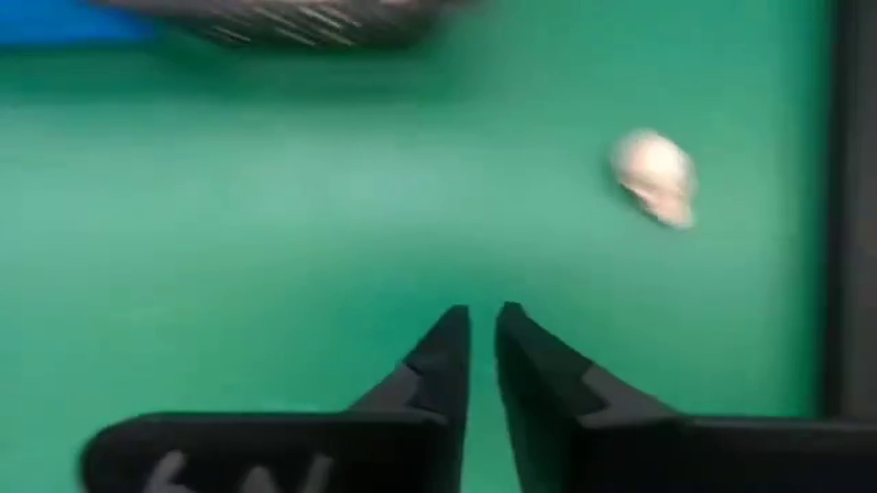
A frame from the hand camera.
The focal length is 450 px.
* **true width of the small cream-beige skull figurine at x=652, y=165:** 0.9 inches
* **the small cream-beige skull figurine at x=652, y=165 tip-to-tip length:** 1.4 inches
